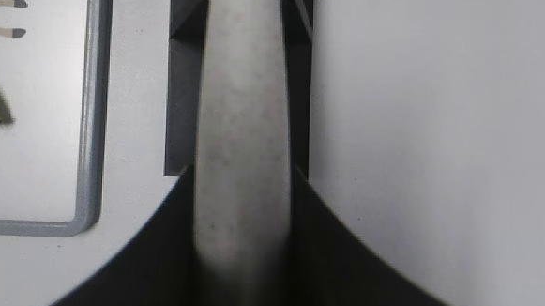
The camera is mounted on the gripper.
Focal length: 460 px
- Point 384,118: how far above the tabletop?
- Its height is 0.0 centimetres.
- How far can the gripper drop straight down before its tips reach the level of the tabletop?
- The tips are 13.2 centimetres up.
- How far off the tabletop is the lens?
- It's 25.3 centimetres up.
